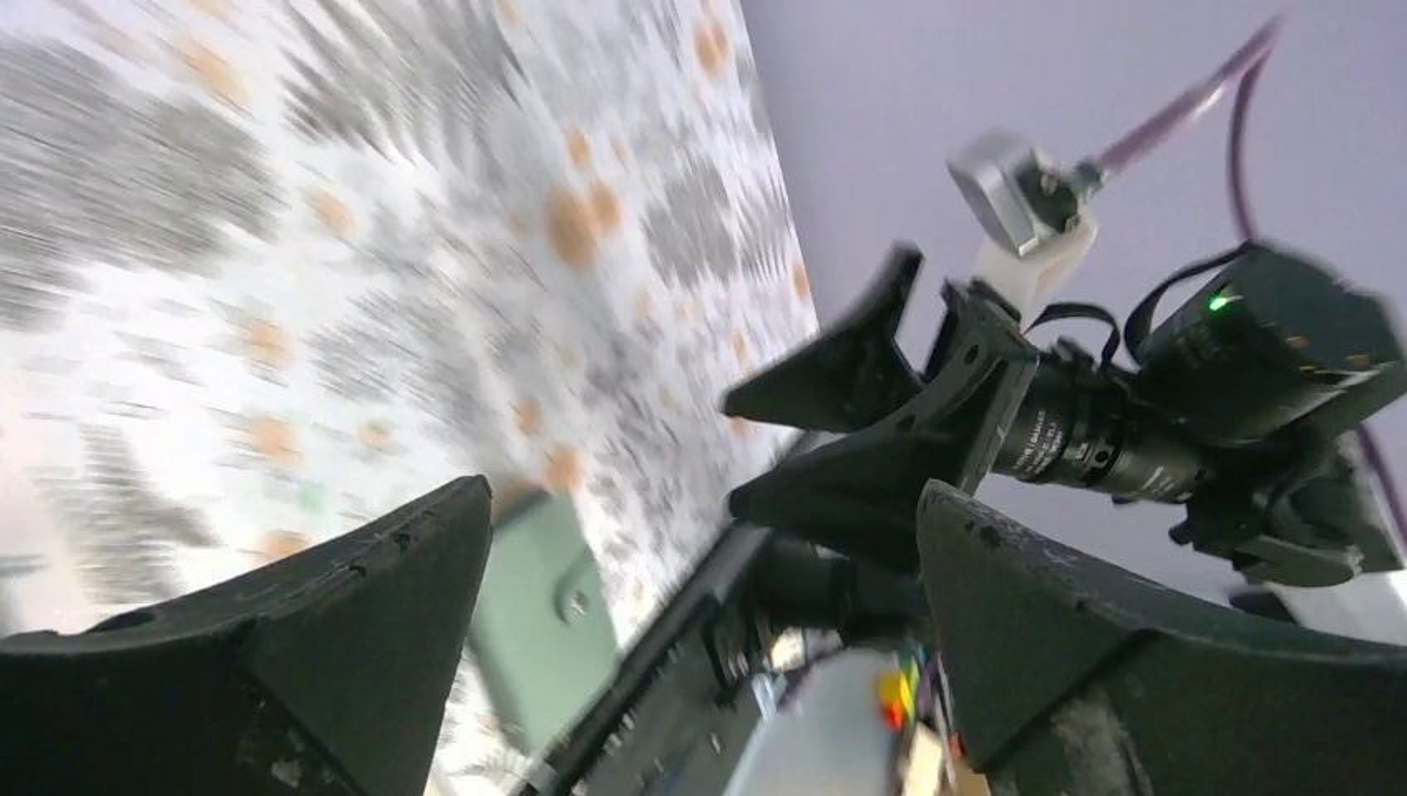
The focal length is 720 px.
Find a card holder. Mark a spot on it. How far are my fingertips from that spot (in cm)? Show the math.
Where the fingertips would meet: at (696, 495), depth ≈ 14.9 cm
Card holder: at (545, 647), depth ≈ 34.2 cm
Ahead = object depth - fingertip depth = 34.2 - 14.9 = 19.3 cm
Right of the fingertips ≈ -7.6 cm
Down from the fingertips ≈ 9.7 cm
Distance = sqrt(ahead^2 + right^2 + down^2) = sqrt(19.3^2 + (-7.6)^2 + 9.7^2) = 22.9 cm
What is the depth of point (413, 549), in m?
0.11
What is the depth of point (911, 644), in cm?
50.0
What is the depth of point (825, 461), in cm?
26.4
